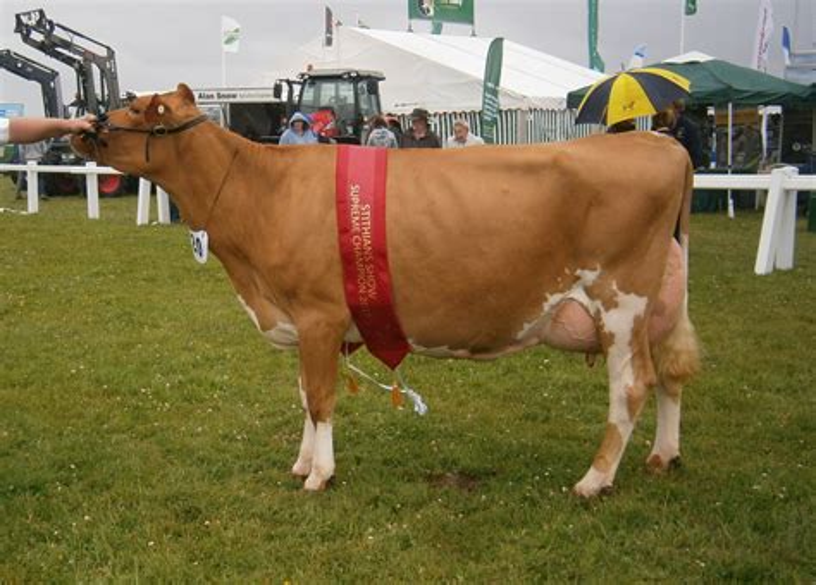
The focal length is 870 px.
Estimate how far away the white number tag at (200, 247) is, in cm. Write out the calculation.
Edge pixels: (198, 230), (201, 264)
Real size ~ 17.7 cm
Size in pixels = sqrt((201 - 198)**2 + (264 - 230)**2) = 34 px
Depth = focal length * real size / size in pixels = 870 * 17.7 / 34 = 452.9 cm
